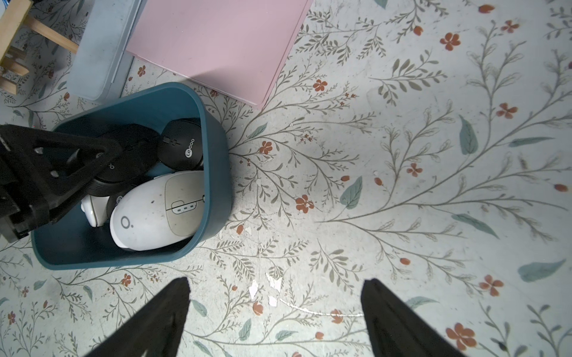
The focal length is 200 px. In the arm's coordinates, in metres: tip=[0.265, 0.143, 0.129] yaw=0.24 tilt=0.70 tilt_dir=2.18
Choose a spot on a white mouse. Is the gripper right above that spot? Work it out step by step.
White mouse: at (155, 213)
Going straight down, the gripper lands at: (311, 248)
Offset right in the picture ≈ -0.133 m
Offset up in the picture ≈ 0.032 m
Picture right, in the arm's axes = (cos(yaw), sin(yaw)) = (cos(0.24), sin(0.24)) = (0.971, 0.238)
Picture up, in the arm's axes = (-sin(yaw), cos(yaw)) = (-0.238, 0.971)
Move = offset right × picture right + offset up × picture up = -0.133 × (0.971, 0.238) + 0.032 × (-0.238, 0.971) = (-0.137, -0.001) m
Goal = tip + move = (0.265, 0.143) + (-0.137, -0.001) = (0.128, 0.142) m
Distance to move = √((-0.137)² + (-0.001)²) = 0.137 m
Lined up (within 0.02 m)? 0.137 ≥ 0.02, so no
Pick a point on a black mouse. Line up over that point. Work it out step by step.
Black mouse: at (181, 145)
Going straight down, the gripper lands at: (311, 248)
Offset right in the picture ≈ -0.141 m
Offset up in the picture ≈ 0.104 m
Picture right, in the arm's axes = (cos(yaw), sin(yaw)) = (cos(0.24), sin(0.24)) = (0.971, 0.238)
Picture up, in the arm's axes = (-sin(yaw), cos(yaw)) = (-0.238, 0.971)
Move = offset right × picture right + offset up × picture up = -0.141 × (0.971, 0.238) + 0.104 × (-0.238, 0.971) = (-0.162, 0.067) m
Goal = tip + move = (0.265, 0.143) + (-0.162, 0.067) = (0.103, 0.210) m
Distance to move = √((-0.162)² + 0.067²) = 0.175 m
Lined up before moving (within 0.02 m)? 0.175 ≥ 0.02, so no
